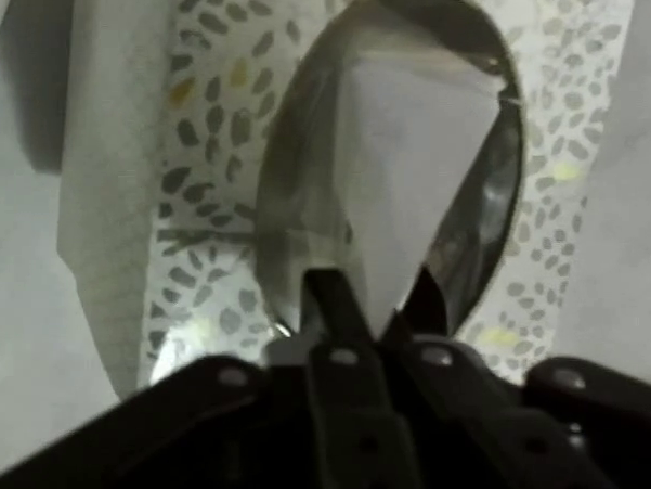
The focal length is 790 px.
Q1. Is point (8, 149) more than 50 cm from where the picture was taken?
A) No
B) Yes
A1. A)

Q2. Find the distance between point (614, 342) and the camera.
A) 24 cm
B) 43 cm
A2. B)

Q3. Estimate depth: point (141, 286).
A) 18 cm
B) 6 cm
C) 12 cm
D) 9 cm
A3. A)

Q4. Can you tell me whether point (66, 308) or point (416, 355) is closer to the camera?
A) point (66, 308)
B) point (416, 355)
A4. B)

